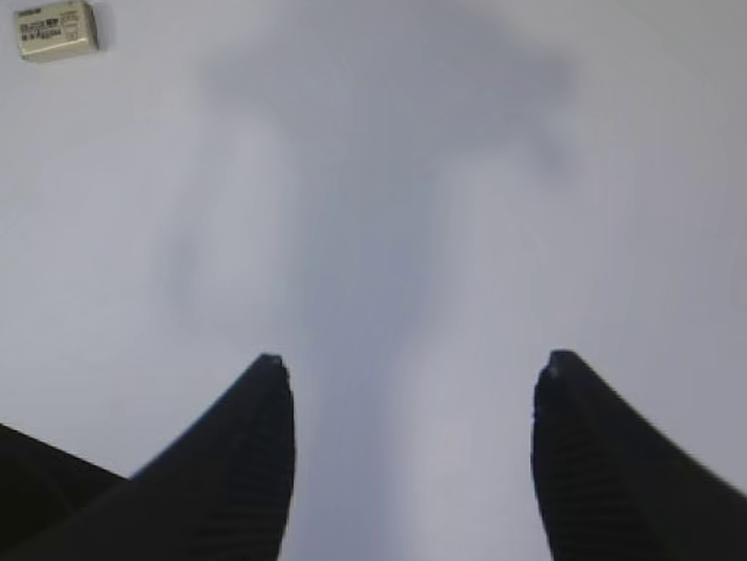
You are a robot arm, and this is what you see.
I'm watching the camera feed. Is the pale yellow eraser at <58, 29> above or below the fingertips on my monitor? The pale yellow eraser at <58, 29> appears above the fingertips in the frame.
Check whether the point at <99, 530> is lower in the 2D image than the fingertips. Yes.
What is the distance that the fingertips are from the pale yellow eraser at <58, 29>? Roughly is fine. About 29 centimeters straight-line.
